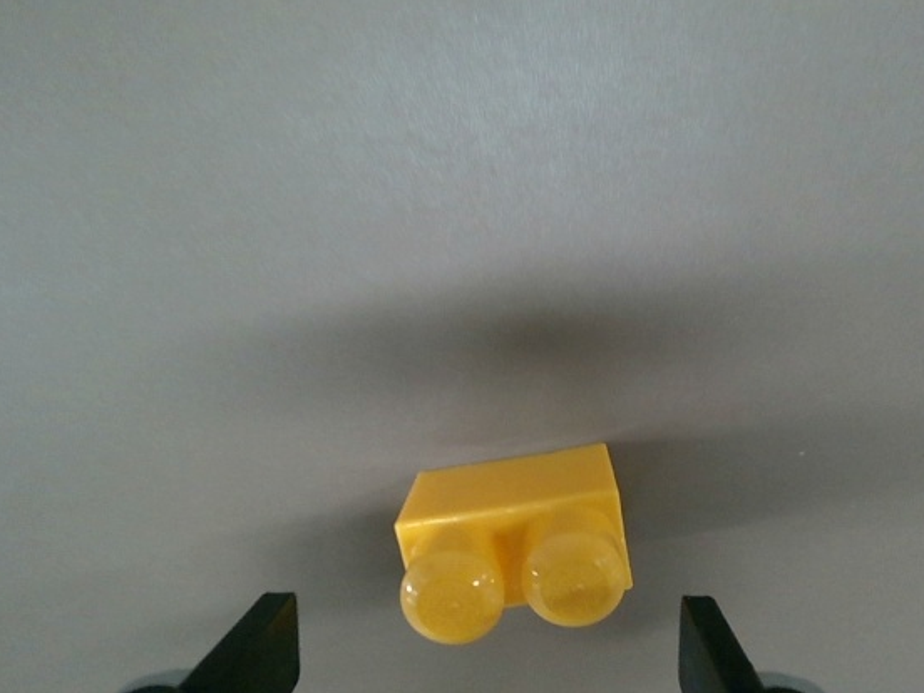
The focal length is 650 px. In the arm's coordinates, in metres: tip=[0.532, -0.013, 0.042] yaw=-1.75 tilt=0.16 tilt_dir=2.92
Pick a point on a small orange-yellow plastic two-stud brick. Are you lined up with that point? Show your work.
Small orange-yellow plastic two-stud brick: at (513, 546)
Going straight down, the gripper lands at: (492, 608)
Offset right in the image ≈ 0.004 m
Offset up in the image ≈ 0.009 m
Image right, in the arm's axes = (cos(yaw), sin(yaw)) = (cos(-1.75), sin(-1.75)) = (-0.178, -0.984)
Image up, in the arm's axes = (-sin(yaw), cos(yaw)) = (0.984, -0.178)
Move = offset right × image right + offset up × image up = 0.004 × (-0.178, -0.984) + 0.009 × (0.984, -0.178) = (0.008, -0.006) m
Target = tip + move = (0.532, -0.013) + (0.008, -0.006) = (0.540, -0.019) m
Length of the move = √(0.008² + (-0.006)²) = 0.010 m
Lined up (within 0.02 m)? 0.010 < 0.02, so yes
